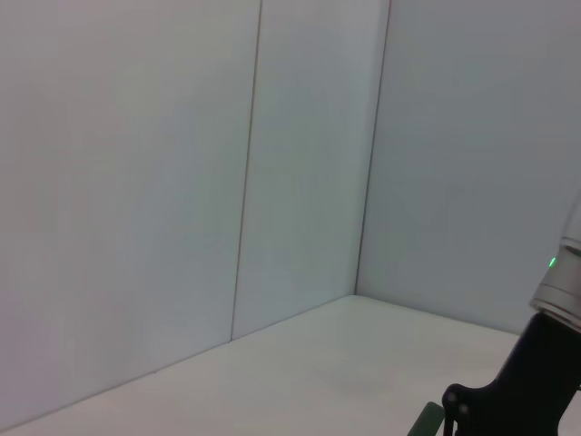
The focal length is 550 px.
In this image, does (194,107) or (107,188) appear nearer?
(107,188)

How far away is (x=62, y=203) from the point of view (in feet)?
1.604

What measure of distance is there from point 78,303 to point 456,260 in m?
0.660

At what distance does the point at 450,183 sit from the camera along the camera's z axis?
0.954 metres

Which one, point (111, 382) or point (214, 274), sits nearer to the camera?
point (111, 382)

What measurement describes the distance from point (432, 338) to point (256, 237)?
12.87 inches

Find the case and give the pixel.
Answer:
(427, 421)

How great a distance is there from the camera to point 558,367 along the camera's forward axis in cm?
38.7

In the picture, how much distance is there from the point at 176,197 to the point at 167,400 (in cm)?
21.4

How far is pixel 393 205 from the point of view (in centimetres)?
101.1

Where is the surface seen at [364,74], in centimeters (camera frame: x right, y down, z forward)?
(13.6, -24.9, 94.2)

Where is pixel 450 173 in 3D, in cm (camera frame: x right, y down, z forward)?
(28.5, -8.1, 95.1)

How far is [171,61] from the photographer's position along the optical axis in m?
0.568

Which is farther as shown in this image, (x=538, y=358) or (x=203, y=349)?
(x=203, y=349)

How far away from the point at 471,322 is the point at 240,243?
468 millimetres

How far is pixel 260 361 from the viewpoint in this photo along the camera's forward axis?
695 millimetres

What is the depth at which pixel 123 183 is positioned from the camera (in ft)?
1.784

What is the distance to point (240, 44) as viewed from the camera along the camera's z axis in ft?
2.150
